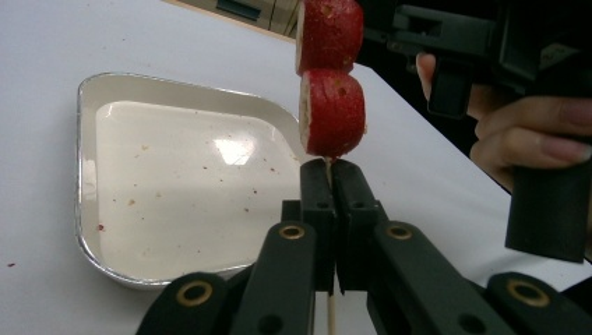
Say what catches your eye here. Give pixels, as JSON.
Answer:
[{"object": "thin wooden skewer", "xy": [331, 316]}]

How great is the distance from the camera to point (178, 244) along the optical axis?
0.466 feet

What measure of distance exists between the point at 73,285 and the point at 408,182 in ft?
0.90

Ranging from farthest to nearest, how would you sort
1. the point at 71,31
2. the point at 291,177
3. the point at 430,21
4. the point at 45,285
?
the point at 71,31 → the point at 291,177 → the point at 430,21 → the point at 45,285

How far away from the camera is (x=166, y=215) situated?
0.15m

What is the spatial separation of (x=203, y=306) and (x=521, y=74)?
0.15 meters

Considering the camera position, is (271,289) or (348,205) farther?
(348,205)

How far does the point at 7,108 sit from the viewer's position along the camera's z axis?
160 millimetres

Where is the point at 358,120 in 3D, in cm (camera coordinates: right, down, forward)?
(1.8, -1.4, 8.8)

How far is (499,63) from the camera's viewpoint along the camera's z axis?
0.13 meters

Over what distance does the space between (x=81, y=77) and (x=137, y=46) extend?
0.08m

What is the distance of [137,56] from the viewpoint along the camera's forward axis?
0.835ft

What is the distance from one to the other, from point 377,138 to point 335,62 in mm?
273

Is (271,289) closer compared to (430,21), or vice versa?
(271,289)

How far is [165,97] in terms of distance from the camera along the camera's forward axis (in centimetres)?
21.4

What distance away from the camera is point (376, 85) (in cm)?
53.0

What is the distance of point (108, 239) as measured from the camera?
0.426ft

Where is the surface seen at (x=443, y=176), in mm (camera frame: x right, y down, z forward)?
(171, 10, 352)
